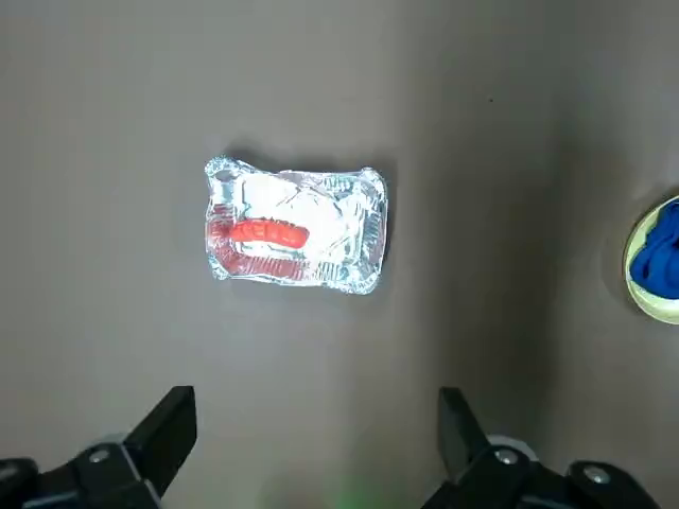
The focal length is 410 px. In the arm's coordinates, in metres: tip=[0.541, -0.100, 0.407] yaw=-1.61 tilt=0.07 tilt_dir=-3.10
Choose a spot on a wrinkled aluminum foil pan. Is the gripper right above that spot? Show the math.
Wrinkled aluminum foil pan: pixel (355, 239)
Going straight down, the gripper lands at: (338, 239)
Error right in the image ≈ 0.023 m
Error up in the image ≈ 0.001 m
Image right, in the arm's axes = (cos(yaw), sin(yaw)) = (cos(-1.61), sin(-1.61)) = (-0.039, -0.999)
Image up, in the arm's axes = (-sin(yaw), cos(yaw)) = (0.999, -0.039)
Move = error right × image right + error up × image up = 0.023 × (-0.039, -0.999) + 0.001 × (0.999, -0.039) = (0.000, -0.023) m
Target = tip + move = (0.541, -0.100) + (0.000, -0.023) = (0.541, -0.123) m
Length of the move = √(0.000² + (-0.023)²) = 0.023 m
Lined up (within 0.02 m)? 0.023 ≥ 0.02, so no
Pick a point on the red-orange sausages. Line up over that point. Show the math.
Red-orange sausages: pixel (270, 233)
Going straight down, the gripper lands at: (338, 239)
Error right in the image ≈ -0.090 m
Error up in the image ≈ 0.007 m
Image right, in the arm's axes = (cos(yaw), sin(yaw)) = (cos(-1.61), sin(-1.61)) = (-0.039, -0.999)
Image up, in the arm's axes = (-sin(yaw), cos(yaw)) = (0.999, -0.039)
Move = error right × image right + error up × image up = -0.090 × (-0.039, -0.999) + 0.007 × (0.999, -0.039) = (0.011, 0.090) m
Target = tip + move = (0.541, -0.100) + (0.011, 0.090) = (0.552, -0.010) m
Length of the move = √(0.011² + 0.090²) = 0.091 m
Already lined up (within 0.02 m)? 0.091 ≥ 0.02, so no
